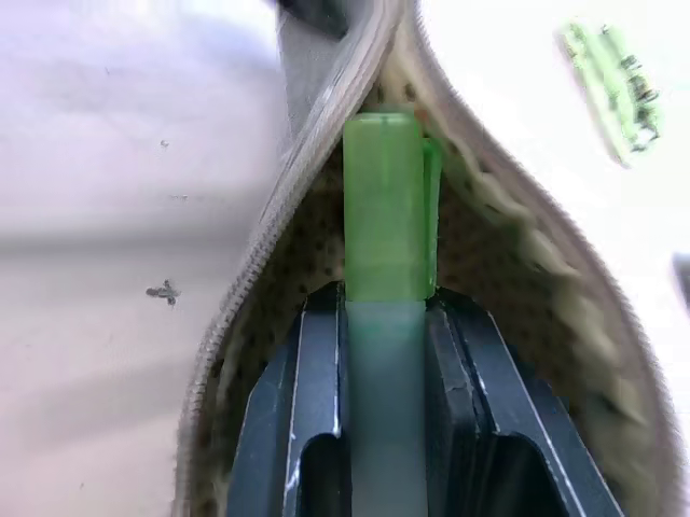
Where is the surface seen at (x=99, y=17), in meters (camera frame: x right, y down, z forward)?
(-0.086, -0.086, 0.151)

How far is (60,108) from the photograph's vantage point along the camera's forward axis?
133mm

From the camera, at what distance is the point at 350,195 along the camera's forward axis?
0.268ft

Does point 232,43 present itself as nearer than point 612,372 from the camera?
No

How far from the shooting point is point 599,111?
13.88 inches

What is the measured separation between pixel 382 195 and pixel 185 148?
97mm

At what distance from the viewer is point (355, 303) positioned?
0.081 m

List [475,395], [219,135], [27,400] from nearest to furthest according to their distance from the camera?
[475,395]
[27,400]
[219,135]

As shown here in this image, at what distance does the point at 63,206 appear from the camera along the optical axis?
0.402 feet

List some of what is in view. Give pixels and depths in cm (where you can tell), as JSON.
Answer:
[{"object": "pouch", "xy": [519, 269]}, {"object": "yellow-green highlighter", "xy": [386, 205], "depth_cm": 8.1}]

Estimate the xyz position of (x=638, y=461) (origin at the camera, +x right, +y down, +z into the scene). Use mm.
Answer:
(51, 35, 72)

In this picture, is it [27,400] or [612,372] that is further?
[27,400]

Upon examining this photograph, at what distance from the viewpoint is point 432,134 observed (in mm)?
83

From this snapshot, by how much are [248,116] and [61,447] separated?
0.125 metres

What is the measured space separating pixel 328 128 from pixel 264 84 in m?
0.109

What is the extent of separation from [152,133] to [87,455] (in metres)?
0.101

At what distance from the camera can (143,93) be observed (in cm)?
15.0

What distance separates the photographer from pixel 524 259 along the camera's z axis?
0.083 m
